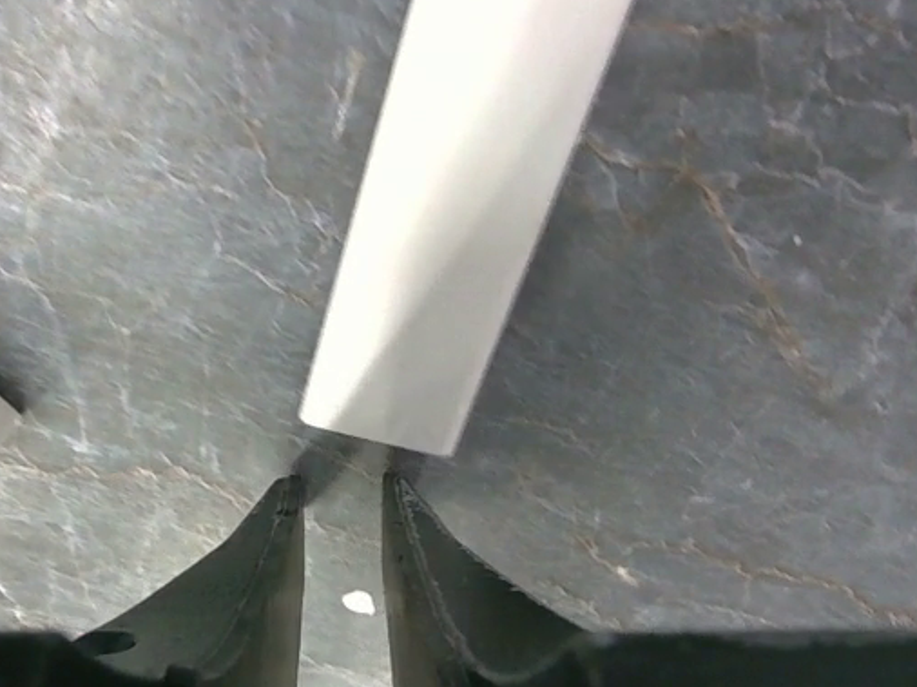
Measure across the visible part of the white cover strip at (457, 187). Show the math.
Physical span: about 2.9 cm
Edge pixels: (370, 153), (544, 222)
Apparent span = sqrt((544 - 370)^2 + (222 - 153)^2) = 187 px
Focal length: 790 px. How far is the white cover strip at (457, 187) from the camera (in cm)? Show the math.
Distance = focal length * physical span / apparent span = 790 * 2.9 / 187 = 12.3 cm
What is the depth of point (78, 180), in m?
0.127
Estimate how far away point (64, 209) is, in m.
0.129
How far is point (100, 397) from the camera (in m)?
0.147
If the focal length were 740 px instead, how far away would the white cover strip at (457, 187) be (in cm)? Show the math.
Distance = focal length * physical span / apparent span = 740 * 2.9 / 187 = 11.5 cm
